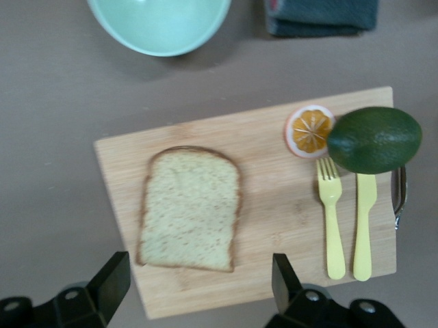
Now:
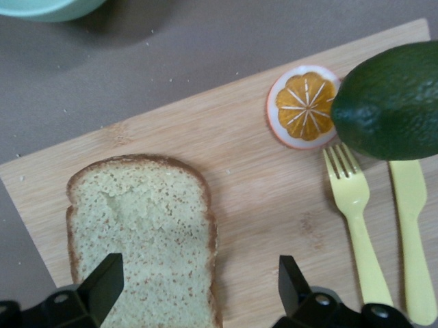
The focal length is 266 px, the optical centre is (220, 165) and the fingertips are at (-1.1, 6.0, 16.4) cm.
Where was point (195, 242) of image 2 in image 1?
[227, 209]
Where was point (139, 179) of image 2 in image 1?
[198, 163]
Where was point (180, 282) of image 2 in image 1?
[212, 235]
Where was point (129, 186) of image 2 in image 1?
[191, 167]
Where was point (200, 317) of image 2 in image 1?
[221, 259]
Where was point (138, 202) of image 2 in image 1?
[194, 178]
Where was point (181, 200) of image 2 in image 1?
[223, 181]
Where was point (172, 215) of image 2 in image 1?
[215, 190]
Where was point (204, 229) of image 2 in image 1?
[235, 201]
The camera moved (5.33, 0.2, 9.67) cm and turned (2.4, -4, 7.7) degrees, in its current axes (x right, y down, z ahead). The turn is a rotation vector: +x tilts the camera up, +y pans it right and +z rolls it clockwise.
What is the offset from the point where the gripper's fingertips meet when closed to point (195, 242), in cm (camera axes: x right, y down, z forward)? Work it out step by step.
Match in image 1: (227, 209)
Lens distortion: small
Without the rotation = (227, 209) rotated by (-2.4, 4, -7.7) degrees = (252, 218)
Parallax in x = 252 - 195 = 57 px
Pixels from centre = 252 - 220 = 32 px
Depth = (focal length · move right - pixels from centre · move ahead) / parallax = (266 · 5.33 - 32 · 9.67) / 57 = (1417.78 - 309.44) / 57 = 1108.34 / 57 = 19.4 cm
Right of the camera = (x - centre x) · depth / focal length = (195 - 220) · 19.4 / 266 = -1.8 cm
Down from the camera = (y - centre y) · depth / focal length = (242 - 165) · 19.4 / 266 = 5.6 cm
From the fingertips = (right, down, depth) - fingertips = (-1.8, 5.6, 19.4) - (-1.1, 6.0, 16.4) = (-0.7, -0.4, 3.0) cm
Between the fingers? no
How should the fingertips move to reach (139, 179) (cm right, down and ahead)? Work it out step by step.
Match in image 1: (198, 163)
Lens distortion: small
Without the rotation = (198, 163) rotated by (-2.4, 4, -7.7) degrees = (217, 176)
Parallax in x = 217 - 139 = 78 px
Pixels from centre = 217 - 220 = -3 px
Depth = (focal length · move right - pixels from centre · move ahead) / parallax = (266 · 5.33 - (-3) · 9.67) / 78 = (1417.78 - (-29.01)) / 78 = 1446.79 / 78 = 18.5 cm
Right of the camera = (x - centre x) · depth / focal length = (139 - 220) · 18.5 / 266 = -5.6 cm
Down from the camera = (y - centre y) · depth / focal length = (179 - 165) · 18.5 / 266 = 1.0 cm
From the fingertips = (right, down, depth) - fingertips = (-5.6, 1.0, 18.5) - (-1.1, 6.0, 16.4) = (-4.5, -5.0, 2.1) cm
Between the fingers? no
